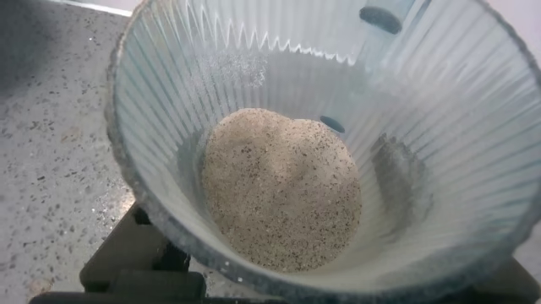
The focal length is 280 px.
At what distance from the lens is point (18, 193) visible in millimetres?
172

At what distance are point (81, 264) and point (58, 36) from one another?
0.663 ft

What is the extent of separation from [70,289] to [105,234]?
0.107 ft

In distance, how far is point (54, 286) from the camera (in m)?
0.15

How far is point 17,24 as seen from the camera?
238mm

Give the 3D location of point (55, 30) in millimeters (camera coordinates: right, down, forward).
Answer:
(-190, -111, 243)

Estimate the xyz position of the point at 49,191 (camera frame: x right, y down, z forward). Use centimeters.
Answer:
(-14.2, 2.4, 17.6)

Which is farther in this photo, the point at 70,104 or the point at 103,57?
the point at 103,57

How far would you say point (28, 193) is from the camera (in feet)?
0.57

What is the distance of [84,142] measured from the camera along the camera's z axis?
0.644 ft

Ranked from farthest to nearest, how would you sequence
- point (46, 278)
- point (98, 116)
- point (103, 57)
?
1. point (103, 57)
2. point (98, 116)
3. point (46, 278)

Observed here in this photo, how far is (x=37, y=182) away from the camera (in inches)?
6.98

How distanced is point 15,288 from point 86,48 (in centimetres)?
19.0

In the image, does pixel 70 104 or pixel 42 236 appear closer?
pixel 42 236

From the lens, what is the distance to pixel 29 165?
18.1 centimetres

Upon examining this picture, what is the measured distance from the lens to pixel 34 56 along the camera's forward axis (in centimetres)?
22.5

